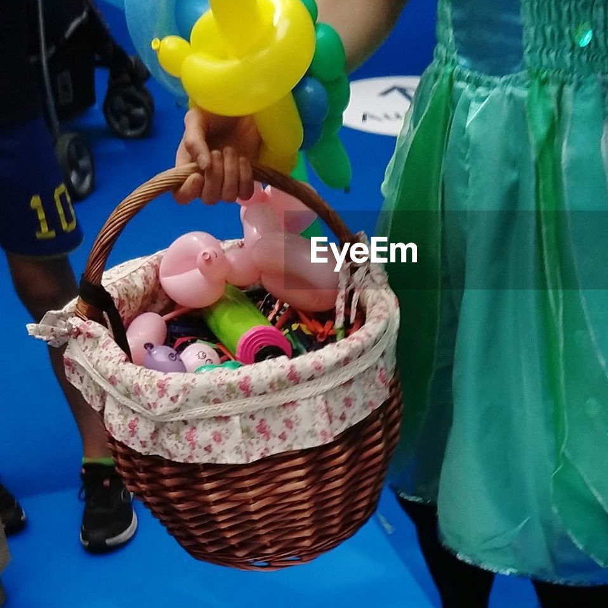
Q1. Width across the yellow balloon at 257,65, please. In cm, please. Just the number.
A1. 14

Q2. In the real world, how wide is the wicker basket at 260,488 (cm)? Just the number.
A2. 28

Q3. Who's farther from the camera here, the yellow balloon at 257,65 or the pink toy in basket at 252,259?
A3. pink toy in basket

